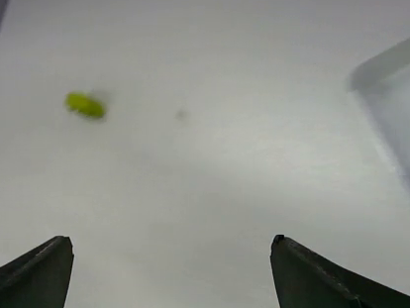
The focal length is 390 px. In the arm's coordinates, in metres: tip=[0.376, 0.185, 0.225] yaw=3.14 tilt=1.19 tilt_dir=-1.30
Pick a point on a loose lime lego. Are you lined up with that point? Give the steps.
Loose lime lego: at (86, 104)
Where the gripper would land if it went straight down: (322, 268)
Gap right in the image ≈ -0.267 m
Gap up in the image ≈ 0.216 m
Image right, in the arm's axes = (cos(yaw), sin(yaw)) = (cos(3.14), sin(3.14)) = (-1.000, 0.002)
Image up, in the arm's axes = (-sin(yaw), cos(yaw)) = (-0.002, -1.000)
Move = gap right × image right + gap up × image up = -0.267 × (-1.000, 0.002) + 0.216 × (-0.002, -1.000) = (0.267, -0.217) m
New position = tip + move = (0.376, 0.185) + (0.267, -0.217) = (0.643, -0.032) m
Length of the move = √(0.267² + (-0.217)²) = 0.344 m
Lined up (within 0.02 m)? 0.344 ≥ 0.02, so no
